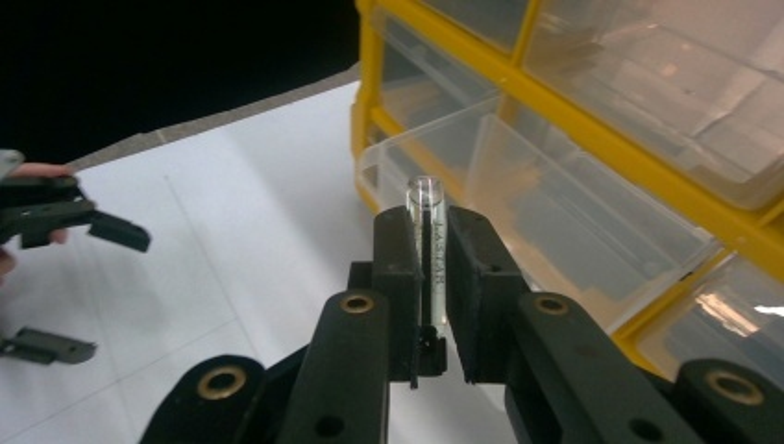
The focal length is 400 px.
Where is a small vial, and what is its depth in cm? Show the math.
Location: (426, 204)
Edge pixels: (425, 176), (428, 324)
Size in pixels = √((428 − 425)² + (324 − 176)²) = 148 px
Real size ≈ 3.3 cm
Depth = focal length × real size / size in pixels = 400 × 3.3 / 148 = 8.9 cm
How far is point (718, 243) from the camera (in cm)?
15.7
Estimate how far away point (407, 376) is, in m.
0.079
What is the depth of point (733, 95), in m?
0.140
